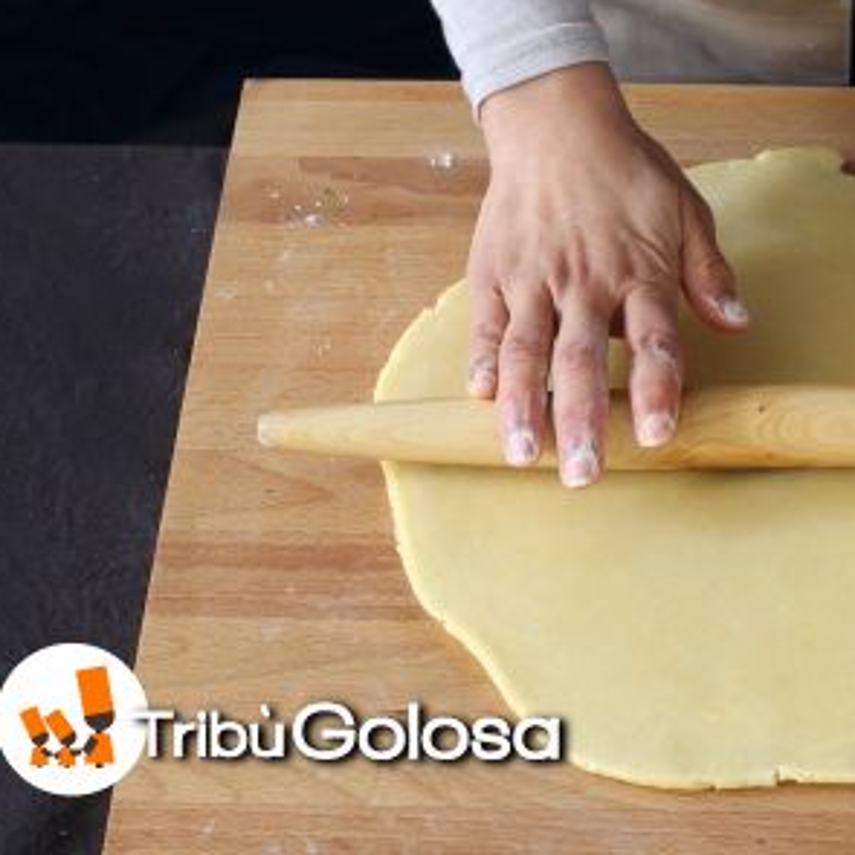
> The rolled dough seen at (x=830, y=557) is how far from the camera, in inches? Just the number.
47.2
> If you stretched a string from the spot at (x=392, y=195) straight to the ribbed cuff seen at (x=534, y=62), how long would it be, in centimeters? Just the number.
14.3
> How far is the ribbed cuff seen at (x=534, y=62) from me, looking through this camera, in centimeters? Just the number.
123.3
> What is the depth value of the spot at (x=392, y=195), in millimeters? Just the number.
1342
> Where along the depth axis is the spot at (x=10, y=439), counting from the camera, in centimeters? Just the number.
132.1
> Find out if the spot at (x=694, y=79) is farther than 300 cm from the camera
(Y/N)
N
